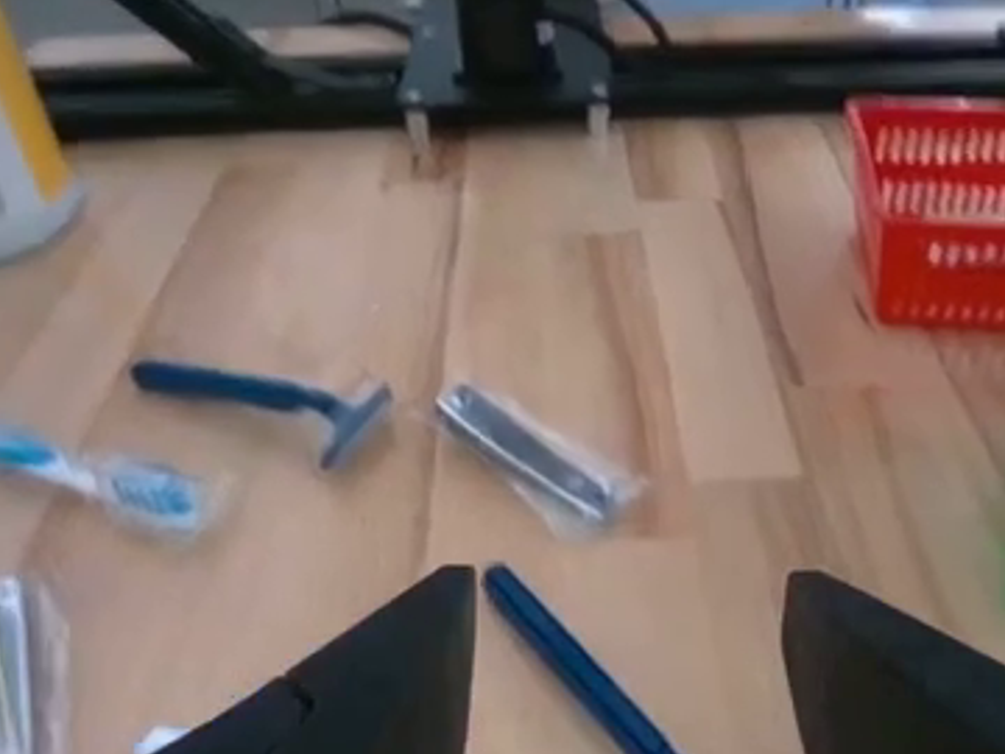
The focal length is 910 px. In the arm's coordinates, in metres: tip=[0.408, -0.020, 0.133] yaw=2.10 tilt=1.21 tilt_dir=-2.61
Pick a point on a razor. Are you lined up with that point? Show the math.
Razor: at (612, 721)
Going straight down, the gripper lands: below the picture
Gap right in the picture ≈ -0.001 m
Gap up in the picture ≈ 0.066 m
Picture right, in the arm's axes = (cos(yaw), sin(yaw)) = (cos(2.10), sin(2.10)) = (-0.505, 0.863)
Picture up, in the arm's axes = (-sin(yaw), cos(yaw)) = (-0.863, -0.505)
Move = gap right × picture right + gap up × picture up = -0.001 × (-0.505, 0.863) + 0.066 × (-0.863, -0.505) = (-0.056, -0.034) m
Goal = tip + move = (0.408, -0.020) + (-0.056, -0.034) = (0.352, -0.054) m
Distance to move = √((-0.056)² + (-0.034)²) = 0.066 m
Lined up (within 0.02 m)? 0.066 ≥ 0.02, so no
